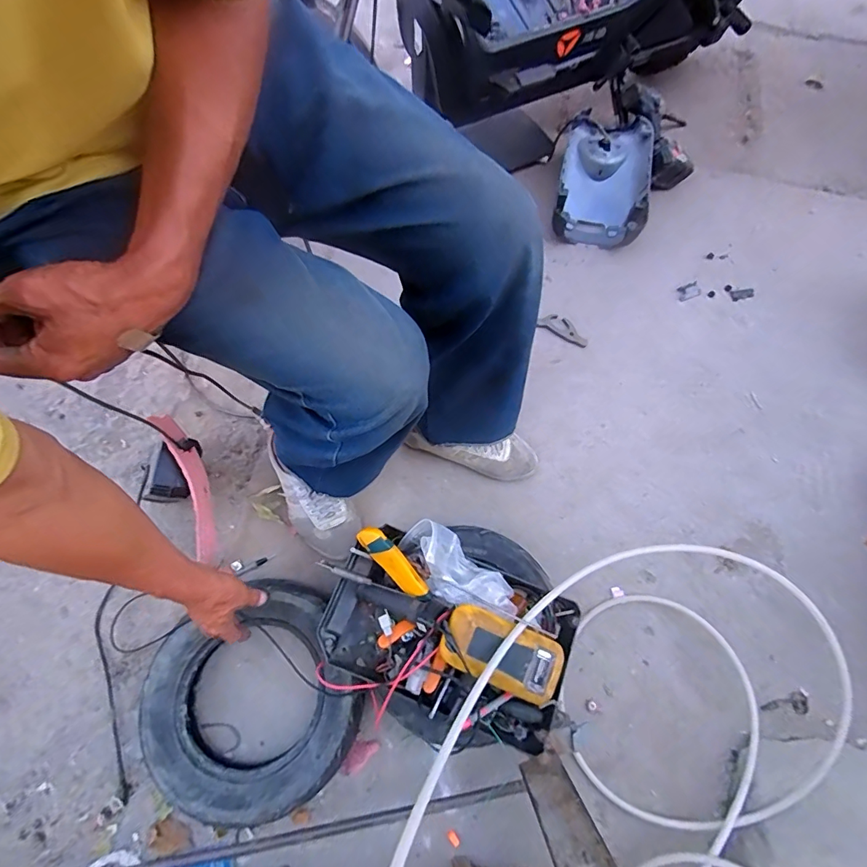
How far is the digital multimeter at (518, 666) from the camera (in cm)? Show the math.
Opposite edges: (444, 629), (561, 679)
True size across the view ≈ 17.5 cm
Size in the image = √((561 − 444)² + (679 − 629)²) = 127 px
Focal length ≈ 440 px
Distance = focal length × true size / size in the image = 440 × 17.5 / 127 = 60.6 cm
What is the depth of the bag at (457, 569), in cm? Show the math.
Opposite edges: (411, 528), (513, 619)
True size across the view ≈ 20.3 cm
Size in the image = √((513 − 411)² + (619 − 528)²) = 137 px
Distance = focal length × true size / size in the image = 440 × 20.3 / 137 = 65.2 cm
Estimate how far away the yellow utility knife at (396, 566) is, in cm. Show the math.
Opposite edges: (361, 529), (425, 596)
True size across the view ≈ 13.8 cm
Size in the image = √((425 − 361)² + (596 − 529)²) = 93 px
Distance = focal length × true size / size in the image = 440 × 13.8 / 93 = 65.3 cm
